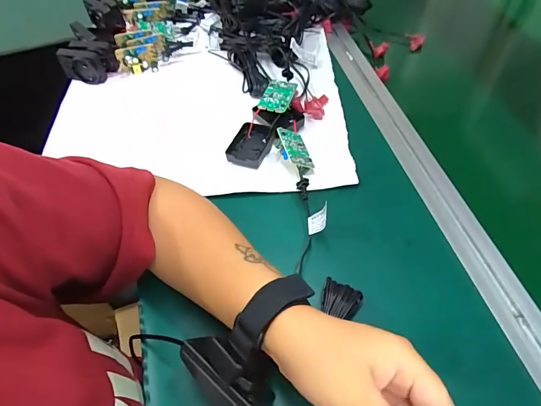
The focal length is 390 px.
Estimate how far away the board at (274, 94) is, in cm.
46.8
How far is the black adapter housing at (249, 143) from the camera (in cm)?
44.3
